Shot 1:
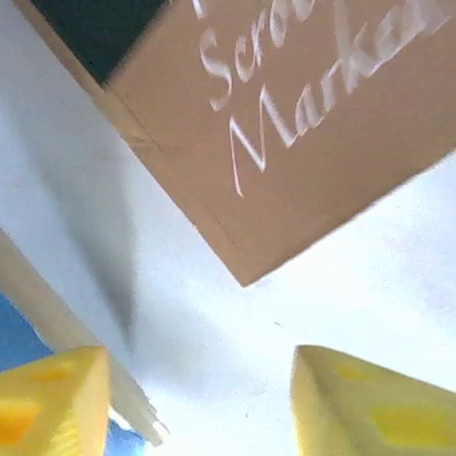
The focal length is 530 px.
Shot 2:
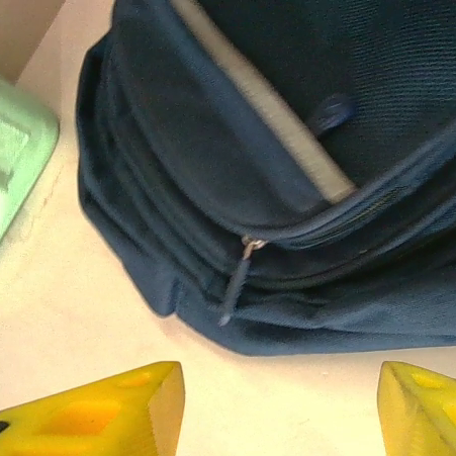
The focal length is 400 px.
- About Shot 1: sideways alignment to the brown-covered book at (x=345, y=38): right: 28 mm
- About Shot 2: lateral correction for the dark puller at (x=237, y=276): left: 19 mm
